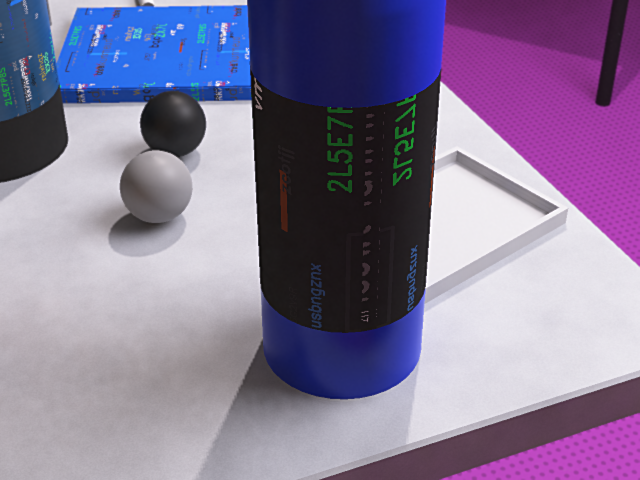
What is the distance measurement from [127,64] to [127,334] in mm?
268

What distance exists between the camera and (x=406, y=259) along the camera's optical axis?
448 mm

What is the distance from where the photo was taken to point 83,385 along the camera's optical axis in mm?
490

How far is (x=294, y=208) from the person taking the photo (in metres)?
0.427

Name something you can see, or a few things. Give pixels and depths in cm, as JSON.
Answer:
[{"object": "ball", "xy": [173, 123], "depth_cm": 62.2}]

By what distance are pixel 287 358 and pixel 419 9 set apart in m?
0.176

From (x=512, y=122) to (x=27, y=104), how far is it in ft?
4.657

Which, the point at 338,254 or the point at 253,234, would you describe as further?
the point at 253,234

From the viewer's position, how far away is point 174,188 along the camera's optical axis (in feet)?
1.873

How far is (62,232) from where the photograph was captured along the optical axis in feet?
1.924

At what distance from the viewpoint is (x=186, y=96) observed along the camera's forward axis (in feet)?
2.077

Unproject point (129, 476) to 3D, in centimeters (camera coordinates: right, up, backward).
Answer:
(-8.0, -9.9, -44.6)

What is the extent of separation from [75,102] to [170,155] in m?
0.153

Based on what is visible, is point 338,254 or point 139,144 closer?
point 338,254

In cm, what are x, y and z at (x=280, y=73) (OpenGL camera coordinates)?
(-1.5, 6.2, -39.5)

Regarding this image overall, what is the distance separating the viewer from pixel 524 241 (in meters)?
0.572

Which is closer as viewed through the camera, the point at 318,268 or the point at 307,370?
the point at 318,268

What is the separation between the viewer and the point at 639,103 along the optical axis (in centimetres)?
198.1
